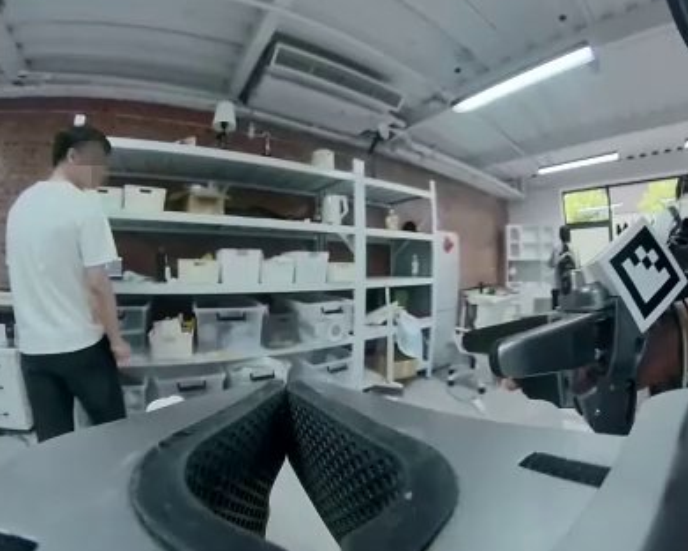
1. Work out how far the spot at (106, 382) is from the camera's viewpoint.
76.2 cm
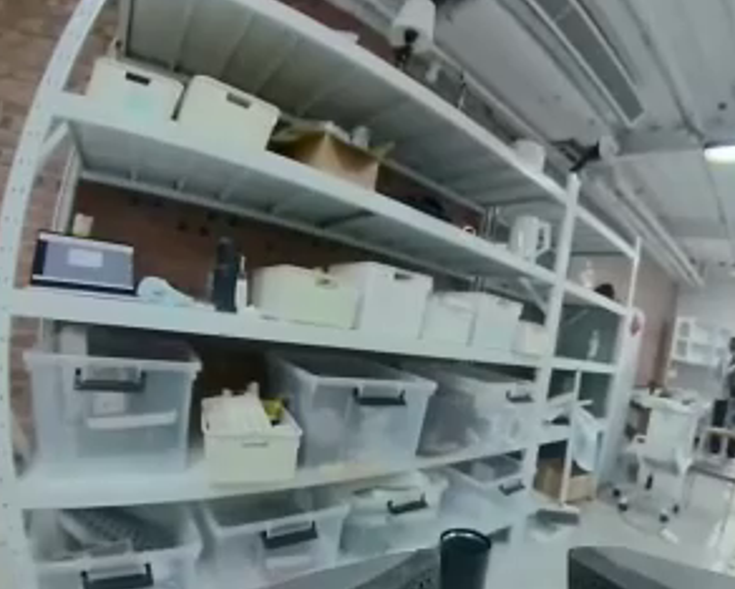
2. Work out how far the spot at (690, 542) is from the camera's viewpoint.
145.4 cm
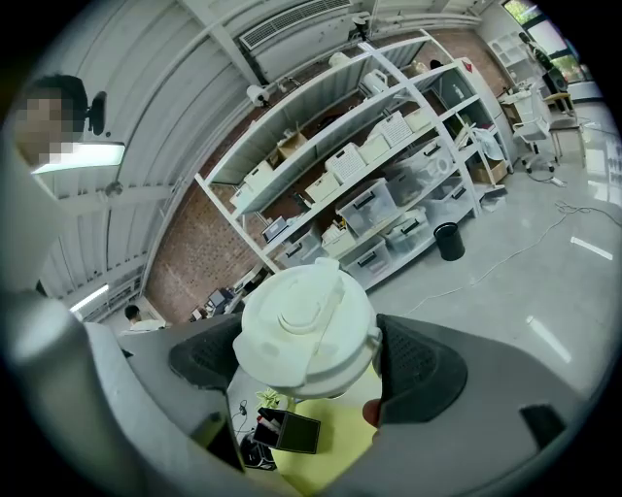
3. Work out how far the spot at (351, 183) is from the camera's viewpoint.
103.7 cm
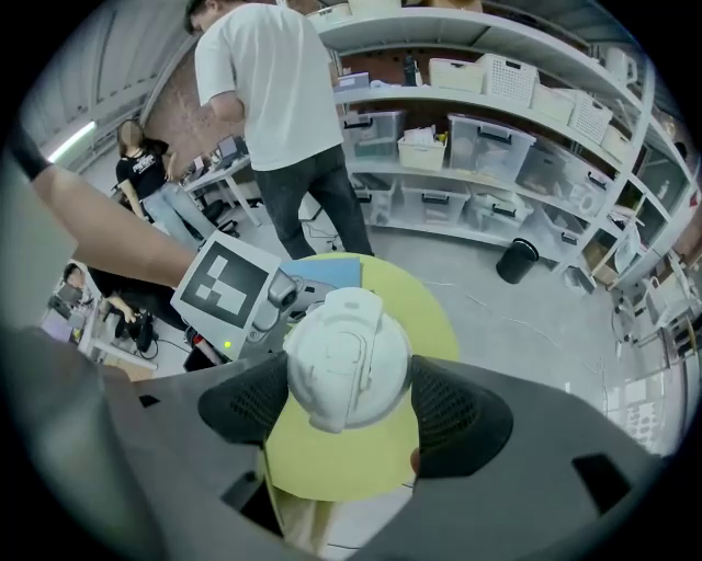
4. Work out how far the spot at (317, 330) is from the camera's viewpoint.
9.1 cm
